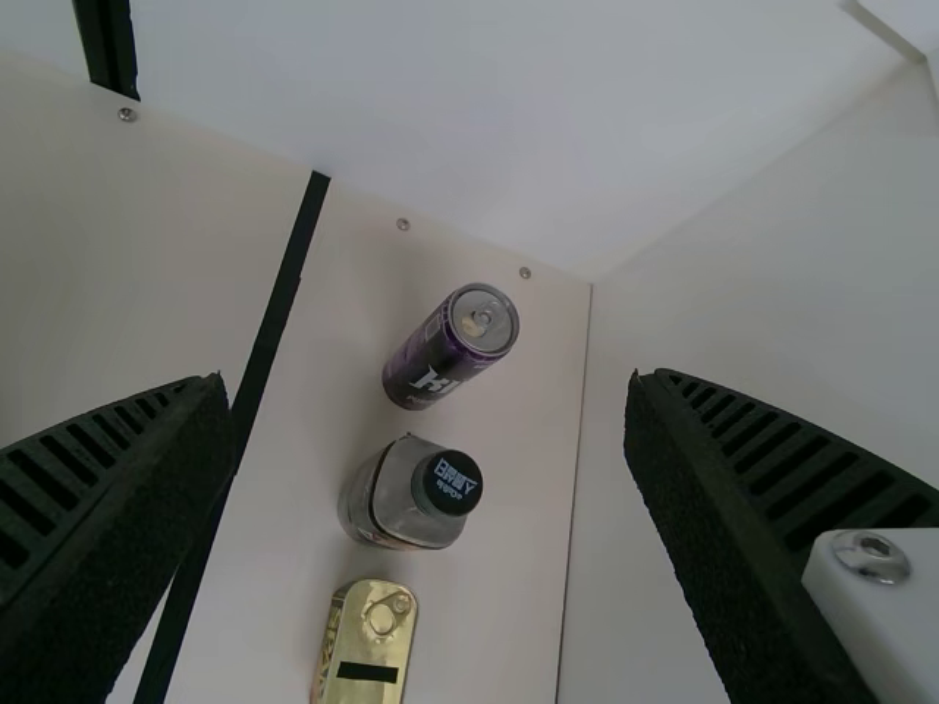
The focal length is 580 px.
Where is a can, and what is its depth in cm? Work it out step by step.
Location: (448, 346)
Opposite edges: (423, 323), (477, 375)
Size in pixels = sqrt((477 - 423)^2 + (375 - 323)^2) = 75 px
Real size ≈ 5.4 cm
Depth = focal length * real size / size in pixels = 580 * 5.4 / 75 = 41.8 cm
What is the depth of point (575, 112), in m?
0.447
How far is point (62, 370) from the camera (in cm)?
41.2
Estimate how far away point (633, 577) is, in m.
0.450
